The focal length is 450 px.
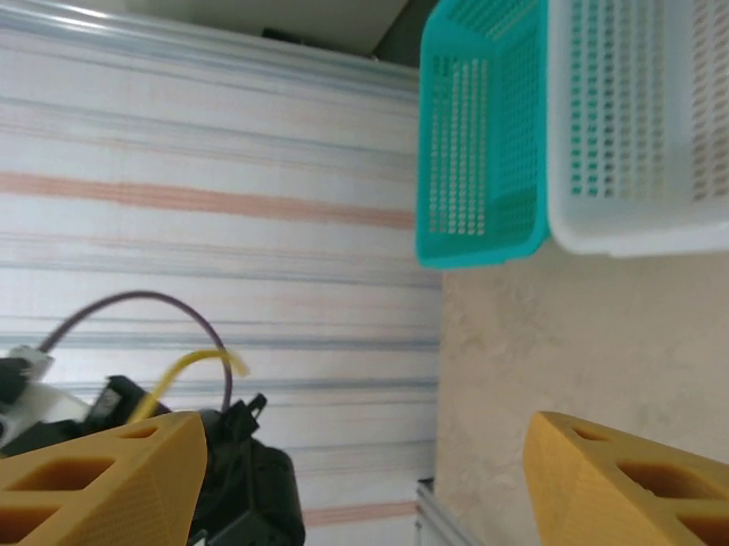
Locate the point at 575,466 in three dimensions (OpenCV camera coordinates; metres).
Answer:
(0.035, 0.032, 0.073)

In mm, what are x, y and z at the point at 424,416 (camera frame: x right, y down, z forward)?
(115, 271, 827)

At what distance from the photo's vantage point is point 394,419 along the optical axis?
0.81m

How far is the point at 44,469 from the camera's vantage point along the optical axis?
7.0 centimetres

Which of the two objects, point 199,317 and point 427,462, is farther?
point 427,462

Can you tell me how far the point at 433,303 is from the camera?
2.748ft

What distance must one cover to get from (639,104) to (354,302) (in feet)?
1.72

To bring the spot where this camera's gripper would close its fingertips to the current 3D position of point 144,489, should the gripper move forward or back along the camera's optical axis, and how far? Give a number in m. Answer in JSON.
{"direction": "back", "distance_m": 0.023}

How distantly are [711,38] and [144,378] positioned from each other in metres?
0.78

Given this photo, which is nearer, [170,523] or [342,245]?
[170,523]

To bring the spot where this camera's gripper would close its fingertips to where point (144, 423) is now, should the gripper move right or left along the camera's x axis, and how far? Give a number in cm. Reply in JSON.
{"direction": "left", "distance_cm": 4.2}

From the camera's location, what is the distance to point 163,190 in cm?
70.2

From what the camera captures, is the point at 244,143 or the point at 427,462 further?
the point at 427,462

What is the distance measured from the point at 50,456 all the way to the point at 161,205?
694 millimetres

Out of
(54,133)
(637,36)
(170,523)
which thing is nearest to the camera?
(170,523)

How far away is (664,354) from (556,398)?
5.67 inches

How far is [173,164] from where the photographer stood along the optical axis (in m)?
0.71

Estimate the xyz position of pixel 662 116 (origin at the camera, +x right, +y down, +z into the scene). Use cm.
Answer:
(24.9, -12.8, 36.9)

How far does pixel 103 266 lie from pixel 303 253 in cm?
30.7

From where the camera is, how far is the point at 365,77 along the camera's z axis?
781 mm

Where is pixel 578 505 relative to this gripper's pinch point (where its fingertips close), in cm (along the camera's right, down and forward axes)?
(3.5, 0.5, -2.1)

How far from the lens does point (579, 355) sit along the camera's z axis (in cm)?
46.8

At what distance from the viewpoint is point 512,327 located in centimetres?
58.0

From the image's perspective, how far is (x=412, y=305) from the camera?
825mm

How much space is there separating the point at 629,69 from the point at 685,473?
1.314ft

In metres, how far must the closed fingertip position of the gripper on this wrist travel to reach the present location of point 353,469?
0.76

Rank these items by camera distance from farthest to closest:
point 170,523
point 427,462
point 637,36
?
point 427,462
point 637,36
point 170,523
